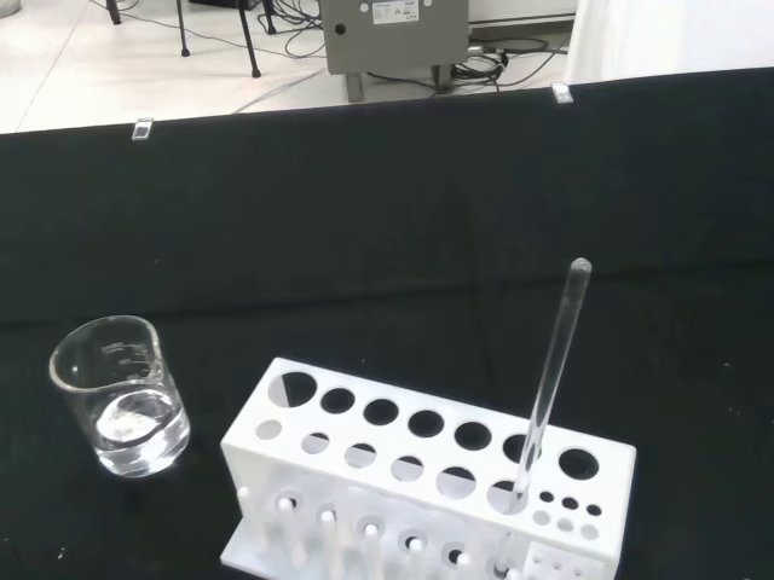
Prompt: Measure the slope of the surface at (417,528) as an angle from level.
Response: About 10 degrees

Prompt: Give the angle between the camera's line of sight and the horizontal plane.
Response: About 43 degrees

